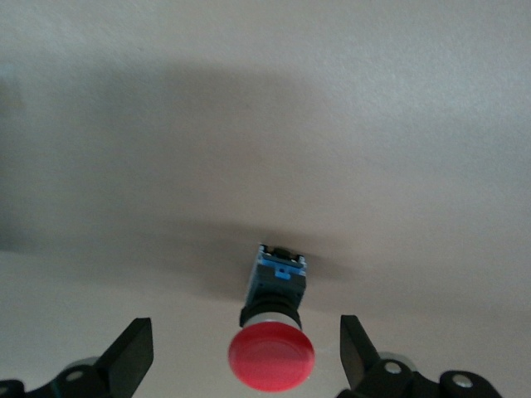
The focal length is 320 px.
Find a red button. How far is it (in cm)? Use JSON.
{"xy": [271, 356], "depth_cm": 13.9}
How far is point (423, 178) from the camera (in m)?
0.185
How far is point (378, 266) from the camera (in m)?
0.206
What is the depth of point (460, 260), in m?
0.202
